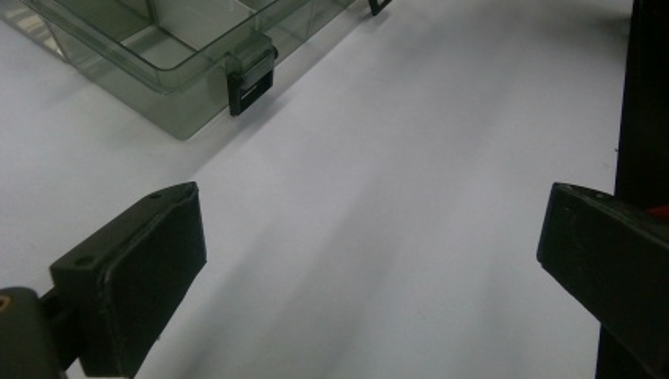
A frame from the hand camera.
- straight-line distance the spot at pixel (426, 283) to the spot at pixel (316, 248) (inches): 1.9
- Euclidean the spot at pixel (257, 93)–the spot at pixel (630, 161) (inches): 9.3
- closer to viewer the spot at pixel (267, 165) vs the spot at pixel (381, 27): spot at pixel (267, 165)
